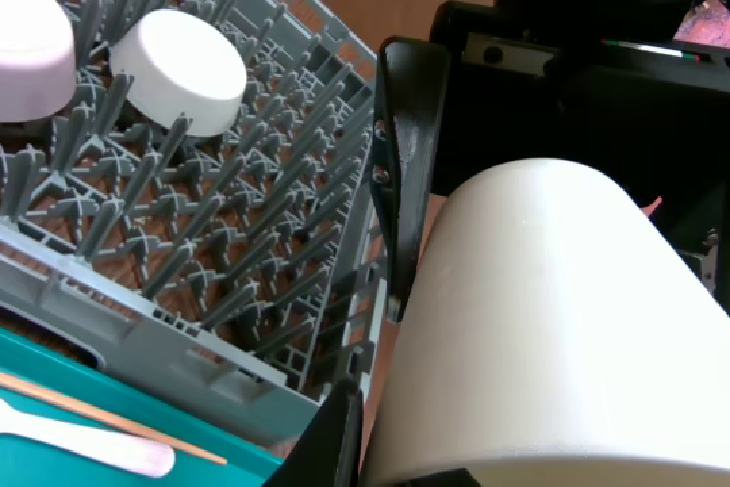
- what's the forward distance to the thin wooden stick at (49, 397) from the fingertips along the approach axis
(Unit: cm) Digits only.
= 13.7
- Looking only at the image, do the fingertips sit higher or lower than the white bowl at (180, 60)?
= lower
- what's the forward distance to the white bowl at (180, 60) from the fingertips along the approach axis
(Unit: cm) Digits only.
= 33.3
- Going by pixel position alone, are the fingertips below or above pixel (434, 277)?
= below
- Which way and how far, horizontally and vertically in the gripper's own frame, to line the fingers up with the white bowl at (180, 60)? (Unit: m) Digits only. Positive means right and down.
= (-0.164, -0.050)
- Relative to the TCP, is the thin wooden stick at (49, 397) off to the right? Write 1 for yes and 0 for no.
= 0
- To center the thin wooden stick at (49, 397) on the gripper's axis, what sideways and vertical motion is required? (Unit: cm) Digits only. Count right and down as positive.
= (-20.7, 13.8)
